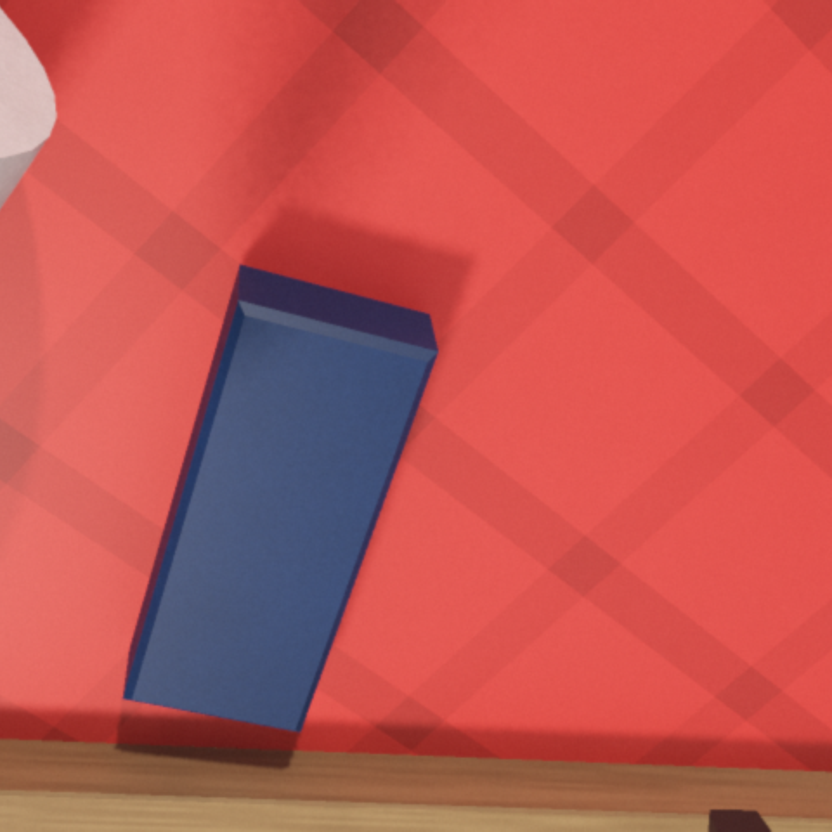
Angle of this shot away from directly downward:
29 deg
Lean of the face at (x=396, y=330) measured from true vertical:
0 deg
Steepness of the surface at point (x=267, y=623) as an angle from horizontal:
0 deg
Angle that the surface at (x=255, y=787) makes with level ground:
90 deg
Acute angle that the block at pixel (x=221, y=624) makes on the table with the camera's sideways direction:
72 deg
